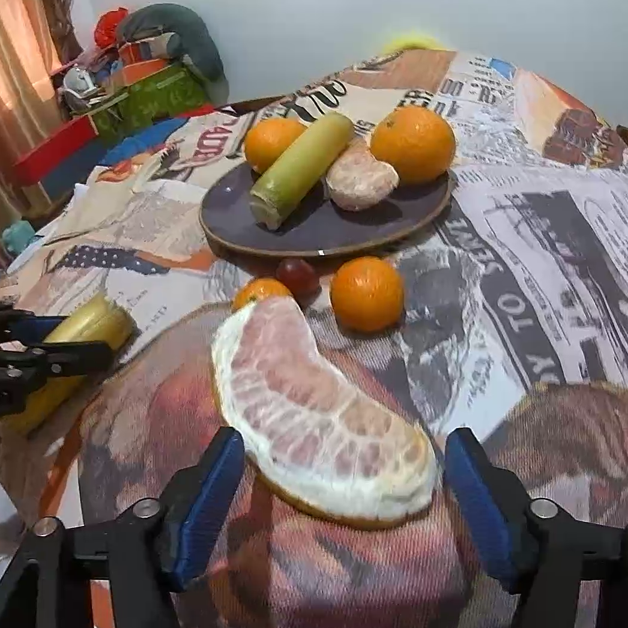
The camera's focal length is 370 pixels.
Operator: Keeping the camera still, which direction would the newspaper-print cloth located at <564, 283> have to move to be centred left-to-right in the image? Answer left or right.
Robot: Left.
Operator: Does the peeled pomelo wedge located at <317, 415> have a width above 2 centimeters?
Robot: Yes.
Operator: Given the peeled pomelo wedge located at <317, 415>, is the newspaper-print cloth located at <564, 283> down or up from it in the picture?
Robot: Up.
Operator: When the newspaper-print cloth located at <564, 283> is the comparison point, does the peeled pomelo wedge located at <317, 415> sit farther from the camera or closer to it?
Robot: Closer.
